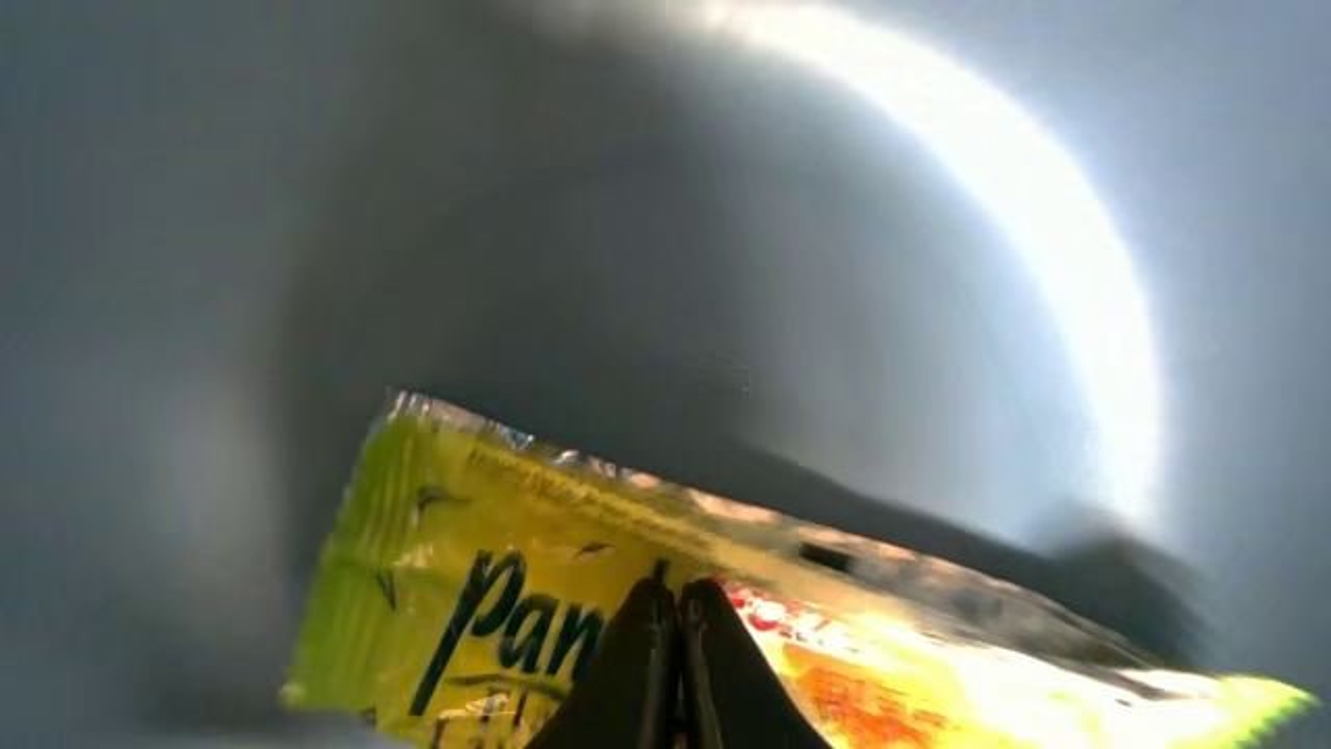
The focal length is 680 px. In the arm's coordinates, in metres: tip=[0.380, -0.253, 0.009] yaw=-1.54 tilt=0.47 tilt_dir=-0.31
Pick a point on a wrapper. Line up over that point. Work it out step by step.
Wrapper: at (500, 604)
Going straight down, the gripper lands at: (649, 584)
Offset right in the picture: about -0.023 m
Offset up in the picture: about 0.000 m
Picture right, in the arm's axes = (cos(yaw), sin(yaw)) = (cos(-1.54), sin(-1.54)) = (0.031, -1.000)
Picture up, in the arm's axes = (-sin(yaw), cos(yaw)) = (1.000, 0.031)
Move = offset right * picture right + offset up * picture up = -0.023 * (0.031, -1.000) + 0.000 * (1.000, 0.031) = (-0.001, 0.023) m
New position = tip + move = (0.380, -0.253) + (-0.001, 0.023) = (0.379, -0.230) m
Length of the move = sqrt((-0.001)^2 + 0.023^2) = 0.023 m
Lined up before moving (within 0.02 m)? 0.023 >= 0.02, so no
